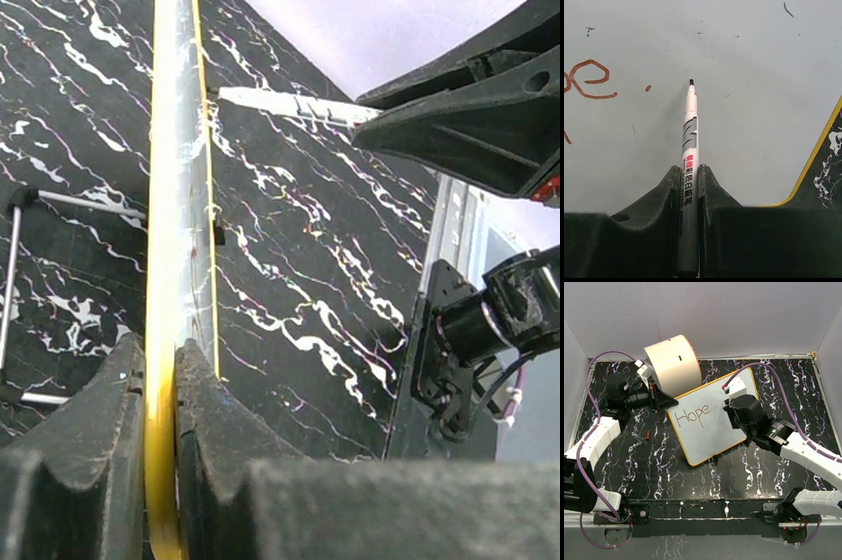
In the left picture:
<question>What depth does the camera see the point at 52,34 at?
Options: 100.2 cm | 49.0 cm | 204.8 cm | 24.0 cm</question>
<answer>49.0 cm</answer>
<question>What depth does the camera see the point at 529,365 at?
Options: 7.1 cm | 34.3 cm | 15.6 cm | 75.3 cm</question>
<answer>75.3 cm</answer>
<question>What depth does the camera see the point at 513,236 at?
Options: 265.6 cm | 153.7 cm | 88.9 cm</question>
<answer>88.9 cm</answer>
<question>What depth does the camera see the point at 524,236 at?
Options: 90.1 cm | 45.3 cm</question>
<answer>90.1 cm</answer>
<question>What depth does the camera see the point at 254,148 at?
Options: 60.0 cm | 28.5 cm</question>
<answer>60.0 cm</answer>
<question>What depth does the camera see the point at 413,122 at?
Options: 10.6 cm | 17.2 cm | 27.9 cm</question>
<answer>27.9 cm</answer>
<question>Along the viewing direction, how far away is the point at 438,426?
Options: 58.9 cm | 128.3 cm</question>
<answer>58.9 cm</answer>
